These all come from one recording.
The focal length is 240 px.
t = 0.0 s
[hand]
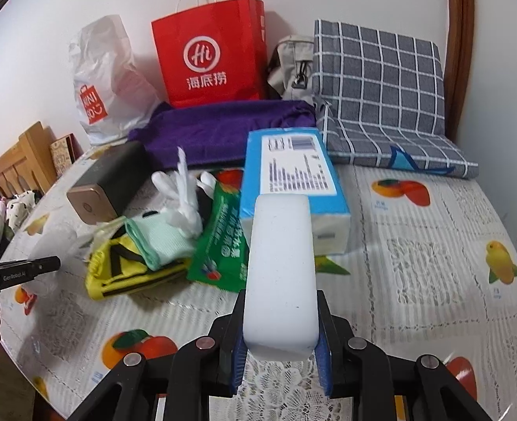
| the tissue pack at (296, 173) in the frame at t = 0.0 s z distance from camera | 22 cm. |
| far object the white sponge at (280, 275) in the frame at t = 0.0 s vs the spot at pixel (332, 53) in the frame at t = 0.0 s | The spot at pixel (332, 53) in the frame at t = 0.0 s. |
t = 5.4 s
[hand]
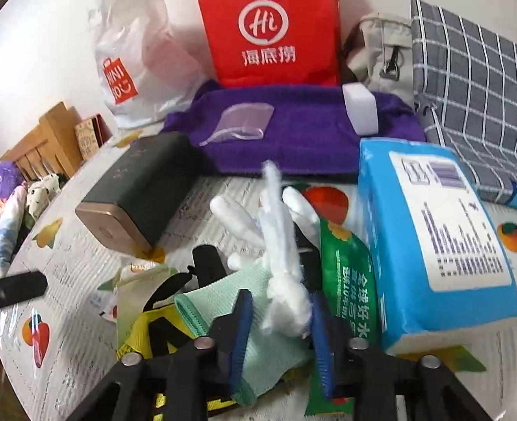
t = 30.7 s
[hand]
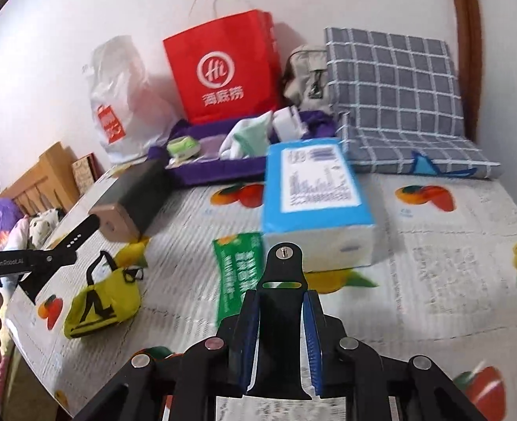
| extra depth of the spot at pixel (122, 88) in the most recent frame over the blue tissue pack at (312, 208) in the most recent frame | 25 cm. |
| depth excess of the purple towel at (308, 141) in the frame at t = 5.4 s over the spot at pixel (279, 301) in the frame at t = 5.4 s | 18 cm. |
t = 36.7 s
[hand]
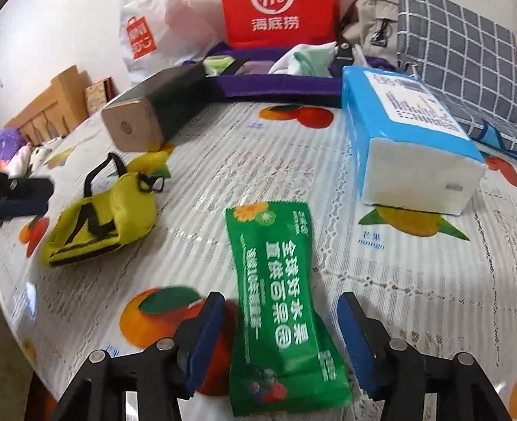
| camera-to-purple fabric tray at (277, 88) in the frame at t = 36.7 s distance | 27 cm. |
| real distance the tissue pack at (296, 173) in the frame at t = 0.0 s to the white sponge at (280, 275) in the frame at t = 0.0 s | 14 cm. |
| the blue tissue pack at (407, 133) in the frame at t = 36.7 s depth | 12 cm. |
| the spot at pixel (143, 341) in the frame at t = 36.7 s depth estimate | 11 cm. |
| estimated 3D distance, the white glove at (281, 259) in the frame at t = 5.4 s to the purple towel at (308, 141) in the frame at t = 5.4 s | 20 cm. |
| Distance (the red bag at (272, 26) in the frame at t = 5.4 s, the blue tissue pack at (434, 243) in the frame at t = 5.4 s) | 39 cm. |
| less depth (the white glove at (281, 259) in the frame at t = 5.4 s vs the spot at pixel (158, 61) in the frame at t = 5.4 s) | The white glove at (281, 259) in the frame at t = 5.4 s. |
